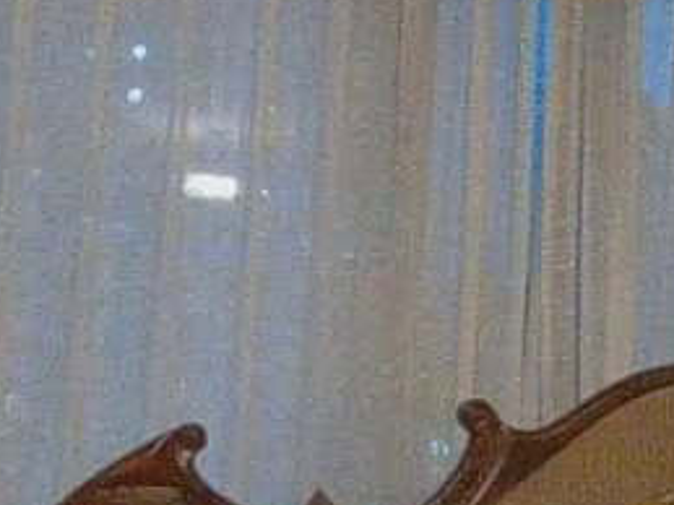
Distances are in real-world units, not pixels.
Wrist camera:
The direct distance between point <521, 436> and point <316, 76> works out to 1.13 m.
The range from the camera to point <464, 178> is 2.72 m.
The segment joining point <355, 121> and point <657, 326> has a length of 1.00 m.
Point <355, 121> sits 2.70 m from the camera.
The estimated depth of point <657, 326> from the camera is 2.78 m.
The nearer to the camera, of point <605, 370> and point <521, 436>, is point <521, 436>.
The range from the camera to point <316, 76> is 2.69 m.
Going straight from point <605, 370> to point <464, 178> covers 0.64 m.
